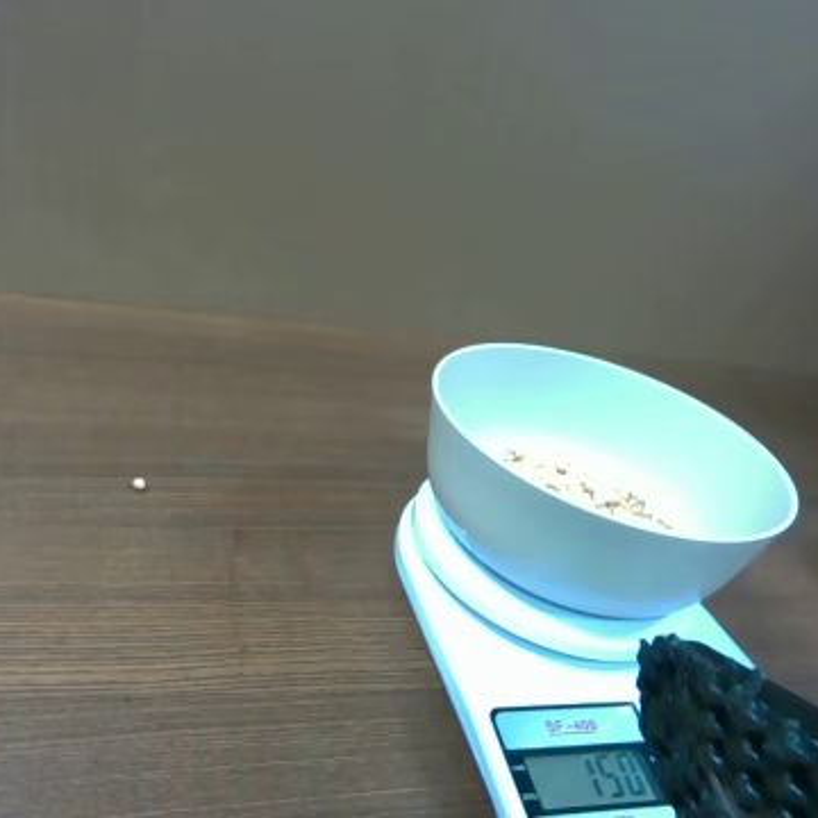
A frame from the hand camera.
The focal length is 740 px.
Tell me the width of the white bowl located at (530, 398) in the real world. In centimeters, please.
14 centimeters
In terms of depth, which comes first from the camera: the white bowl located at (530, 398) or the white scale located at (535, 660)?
the white scale
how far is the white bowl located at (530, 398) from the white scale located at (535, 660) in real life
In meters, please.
0.16 meters
